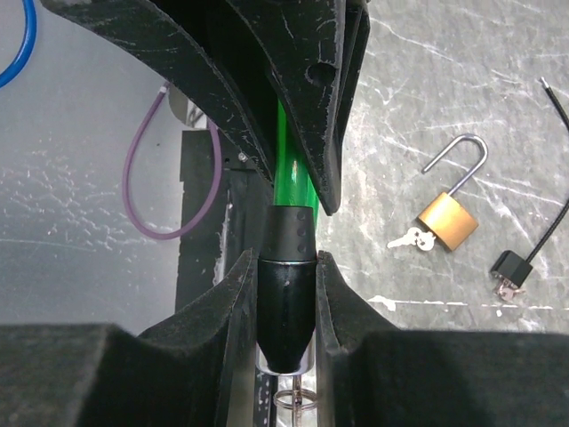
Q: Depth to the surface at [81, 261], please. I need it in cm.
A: 48.6 cm
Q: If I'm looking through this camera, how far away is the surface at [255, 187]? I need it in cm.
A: 47.7 cm
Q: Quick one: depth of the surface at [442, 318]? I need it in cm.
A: 44.1 cm
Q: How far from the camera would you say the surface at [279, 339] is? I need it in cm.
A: 12.8 cm
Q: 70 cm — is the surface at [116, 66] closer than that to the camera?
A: Yes
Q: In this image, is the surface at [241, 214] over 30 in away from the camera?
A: No
